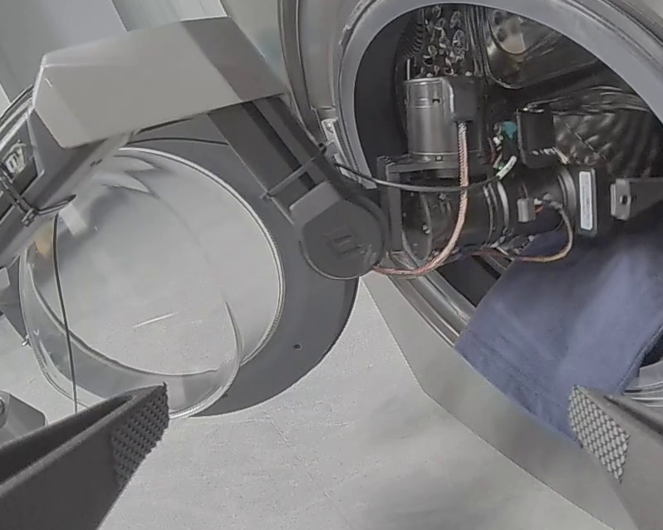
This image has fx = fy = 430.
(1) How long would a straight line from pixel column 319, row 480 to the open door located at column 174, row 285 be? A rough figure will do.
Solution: 449 mm.
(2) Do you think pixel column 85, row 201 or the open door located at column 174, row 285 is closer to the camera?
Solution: Pixel column 85, row 201.
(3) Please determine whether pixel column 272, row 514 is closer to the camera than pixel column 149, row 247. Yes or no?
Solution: No.
